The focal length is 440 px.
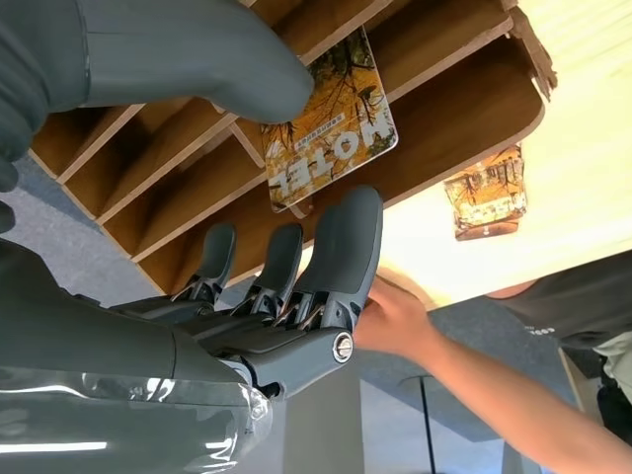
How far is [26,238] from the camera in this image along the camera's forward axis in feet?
5.159

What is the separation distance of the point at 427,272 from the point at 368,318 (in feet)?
0.257

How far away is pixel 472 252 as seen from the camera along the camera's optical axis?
0.421 metres

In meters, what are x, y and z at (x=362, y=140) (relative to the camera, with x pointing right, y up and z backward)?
(0.016, 0.033, -0.152)

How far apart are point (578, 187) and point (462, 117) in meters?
0.246

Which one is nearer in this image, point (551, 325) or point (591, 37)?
point (591, 37)

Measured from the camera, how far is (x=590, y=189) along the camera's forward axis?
35.6 cm

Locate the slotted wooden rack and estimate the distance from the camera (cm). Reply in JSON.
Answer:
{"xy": [450, 110], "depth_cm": 17.1}

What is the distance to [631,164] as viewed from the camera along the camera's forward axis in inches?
13.22

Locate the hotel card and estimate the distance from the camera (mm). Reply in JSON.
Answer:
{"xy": [328, 118], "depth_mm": 165}

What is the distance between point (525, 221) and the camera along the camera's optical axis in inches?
15.22

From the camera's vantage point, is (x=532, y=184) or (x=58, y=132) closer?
(x=58, y=132)

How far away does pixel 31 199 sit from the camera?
56.72 inches

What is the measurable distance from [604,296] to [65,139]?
788mm

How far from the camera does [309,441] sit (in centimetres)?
101.4

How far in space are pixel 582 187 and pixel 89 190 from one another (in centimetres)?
35.6

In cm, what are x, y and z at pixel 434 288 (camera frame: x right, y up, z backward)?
(12.7, -5.6, -47.5)

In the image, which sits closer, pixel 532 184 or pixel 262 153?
pixel 262 153

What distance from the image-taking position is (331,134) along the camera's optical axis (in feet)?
0.532
